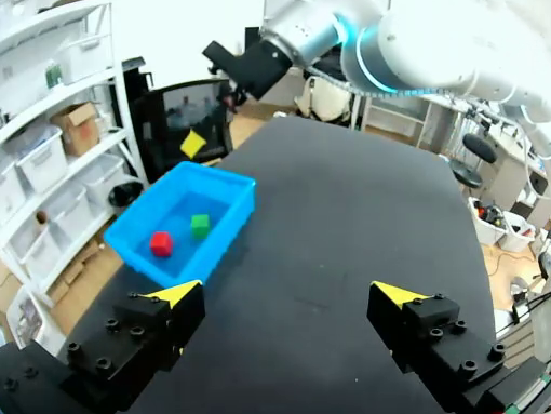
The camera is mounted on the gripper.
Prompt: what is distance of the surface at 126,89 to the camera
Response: It's roughly 1.26 metres from the lens.

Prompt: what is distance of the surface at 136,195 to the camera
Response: It's roughly 1.27 metres from the lens.

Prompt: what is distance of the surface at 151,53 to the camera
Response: It's roughly 1.46 metres from the lens.

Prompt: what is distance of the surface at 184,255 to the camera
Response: It's roughly 0.35 metres from the lens.

